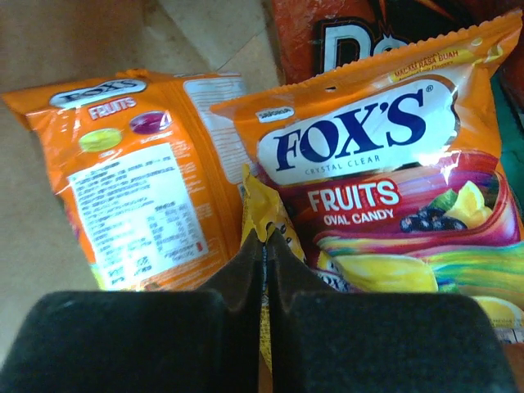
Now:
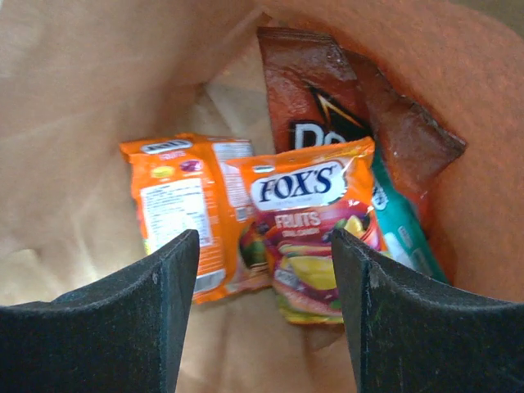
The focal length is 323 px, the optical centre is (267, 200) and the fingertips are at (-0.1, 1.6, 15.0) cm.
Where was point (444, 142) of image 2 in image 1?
out of view
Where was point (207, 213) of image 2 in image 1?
[191, 201]
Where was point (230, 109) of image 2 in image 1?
[201, 29]
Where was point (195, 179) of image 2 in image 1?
[161, 146]
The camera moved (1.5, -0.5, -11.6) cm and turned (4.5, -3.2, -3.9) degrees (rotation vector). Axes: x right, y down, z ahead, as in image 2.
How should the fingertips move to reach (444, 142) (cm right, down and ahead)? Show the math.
In image 1: out of view, so can't triangulate
Depth ~ 20.2 cm
Right of the camera = (x - centre x) * depth / focal length = (444 - 267) * 20.2 / 323 = 11.1 cm
Down from the camera = (y - centre y) * depth / focal length = (142 - 200) * 20.2 / 323 = -3.6 cm
From the fingertips = (right, down, depth) - fingertips = (11.1, -3.6, 20.2) - (-0.1, 1.6, 15.0) = (11.2, -5.2, 5.2) cm
Between the fingers? no
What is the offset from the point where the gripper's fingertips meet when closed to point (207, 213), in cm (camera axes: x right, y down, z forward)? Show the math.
In image 1: (191, 201)
Lens distortion: small
Corrected for the turn = (191, 201) rotated by (-4.5, 3.2, 3.9) degrees = (209, 222)
Parallax in y = 222 - 213 = 9 px, too small to triangulate
Depth ~ 27.4 cm
Right of the camera = (x - centre x) * depth / focal length = (207 - 267) * 27.4 / 323 = -5.1 cm
Down from the camera = (y - centre y) * depth / focal length = (213 - 200) * 27.4 / 323 = 1.1 cm
From the fingertips = (right, down, depth) - fingertips = (-5.1, 1.1, 27.4) - (-0.1, 1.6, 15.0) = (-5.0, -0.5, 12.4) cm
Between the fingers? no
